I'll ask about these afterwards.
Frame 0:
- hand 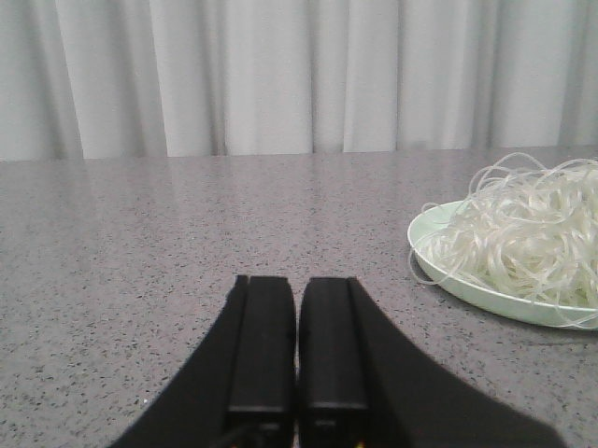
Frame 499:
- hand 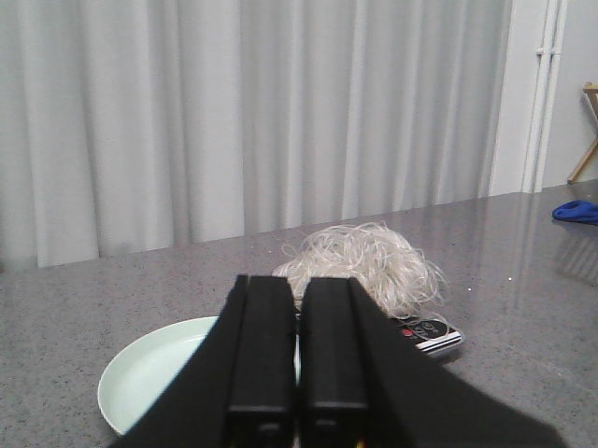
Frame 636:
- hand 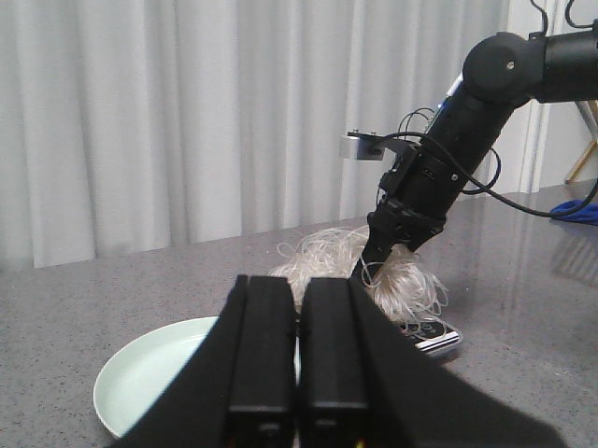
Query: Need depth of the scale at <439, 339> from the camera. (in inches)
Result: About 17.8 inches.
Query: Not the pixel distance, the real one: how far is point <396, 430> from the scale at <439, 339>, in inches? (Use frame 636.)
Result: Roughly 16.6 inches.
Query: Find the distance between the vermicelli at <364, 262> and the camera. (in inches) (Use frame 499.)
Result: Maybe 18.4 inches.
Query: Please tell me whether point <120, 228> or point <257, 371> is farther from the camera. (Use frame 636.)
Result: Point <120, 228> lies farther out.
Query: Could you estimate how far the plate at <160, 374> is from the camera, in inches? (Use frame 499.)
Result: Estimated at 16.4 inches.
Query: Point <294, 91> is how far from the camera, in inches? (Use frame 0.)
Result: It's roughly 27.3 inches from the lens.
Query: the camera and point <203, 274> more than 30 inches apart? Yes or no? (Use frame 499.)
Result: no
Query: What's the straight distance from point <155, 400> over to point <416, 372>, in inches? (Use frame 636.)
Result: It's about 1.6 inches.
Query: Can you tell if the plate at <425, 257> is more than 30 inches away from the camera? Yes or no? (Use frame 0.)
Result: no
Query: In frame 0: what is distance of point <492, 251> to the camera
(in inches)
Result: Depth: 11.8 inches.
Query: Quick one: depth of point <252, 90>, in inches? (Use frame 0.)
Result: 27.5 inches.
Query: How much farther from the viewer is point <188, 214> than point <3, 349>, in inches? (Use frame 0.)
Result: by 8.2 inches
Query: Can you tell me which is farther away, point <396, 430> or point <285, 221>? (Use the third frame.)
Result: Point <285, 221>, by depth.
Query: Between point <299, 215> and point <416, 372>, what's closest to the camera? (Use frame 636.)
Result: Looks like point <416, 372>.
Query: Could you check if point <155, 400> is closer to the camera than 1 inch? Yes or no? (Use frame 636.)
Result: no
